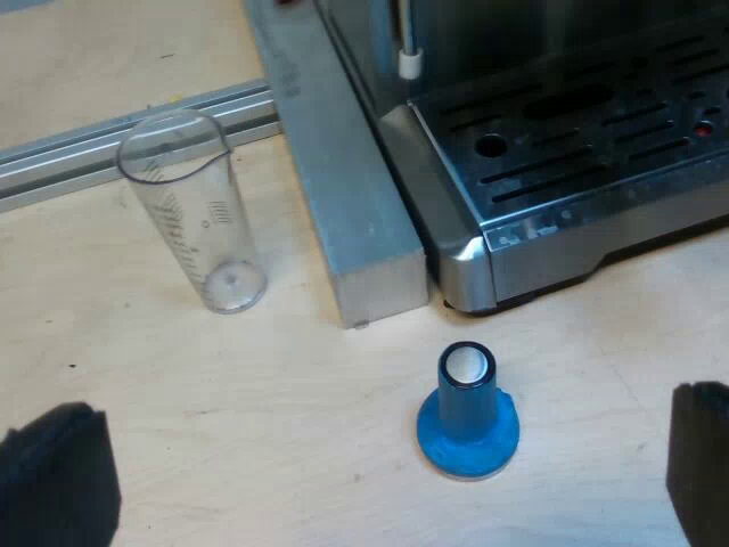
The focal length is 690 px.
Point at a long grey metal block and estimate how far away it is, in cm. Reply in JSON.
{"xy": [341, 193], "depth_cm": 39.1}
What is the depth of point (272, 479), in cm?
34.5
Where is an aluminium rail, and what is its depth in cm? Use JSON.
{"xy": [68, 155], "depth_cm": 47.6}
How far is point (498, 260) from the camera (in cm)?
35.6
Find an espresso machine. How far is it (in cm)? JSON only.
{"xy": [478, 244], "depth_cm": 35.3}
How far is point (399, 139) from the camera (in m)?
0.412
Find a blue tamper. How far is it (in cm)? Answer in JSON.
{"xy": [467, 416], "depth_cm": 30.7}
